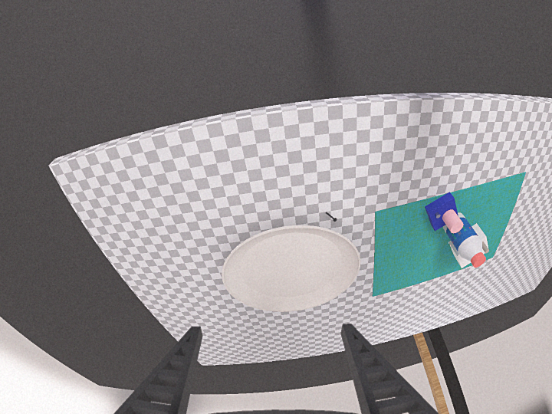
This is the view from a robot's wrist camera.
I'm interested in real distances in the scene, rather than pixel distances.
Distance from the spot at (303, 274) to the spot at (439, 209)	306 millimetres
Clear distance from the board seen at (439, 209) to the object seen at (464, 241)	6 millimetres
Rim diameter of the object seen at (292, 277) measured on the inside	272 millimetres
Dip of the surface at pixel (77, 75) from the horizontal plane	0 degrees
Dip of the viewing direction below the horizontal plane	50 degrees
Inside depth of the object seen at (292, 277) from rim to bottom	20 millimetres
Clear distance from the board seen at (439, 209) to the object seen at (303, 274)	154 millimetres
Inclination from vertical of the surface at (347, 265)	66 degrees
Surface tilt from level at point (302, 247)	0 degrees
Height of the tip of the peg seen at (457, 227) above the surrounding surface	35 millimetres
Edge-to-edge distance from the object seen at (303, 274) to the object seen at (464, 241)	198 millimetres
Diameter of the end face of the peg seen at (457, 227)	29 millimetres
